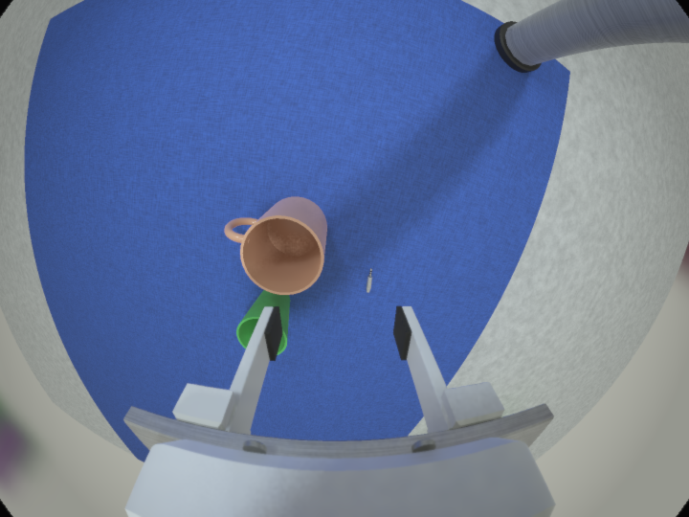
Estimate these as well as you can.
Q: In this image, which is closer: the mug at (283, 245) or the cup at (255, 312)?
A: The cup
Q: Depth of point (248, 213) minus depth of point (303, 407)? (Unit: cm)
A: -17.8 centimetres
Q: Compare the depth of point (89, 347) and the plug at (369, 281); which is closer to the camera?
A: The plug at (369, 281)
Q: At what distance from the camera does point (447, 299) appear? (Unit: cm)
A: 42.9 centimetres
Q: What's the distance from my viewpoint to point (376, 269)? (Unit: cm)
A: 40.2 centimetres
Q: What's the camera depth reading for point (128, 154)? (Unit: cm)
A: 30.7 centimetres
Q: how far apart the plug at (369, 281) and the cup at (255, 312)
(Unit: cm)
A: 17.7 centimetres
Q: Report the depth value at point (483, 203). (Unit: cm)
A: 36.3 centimetres
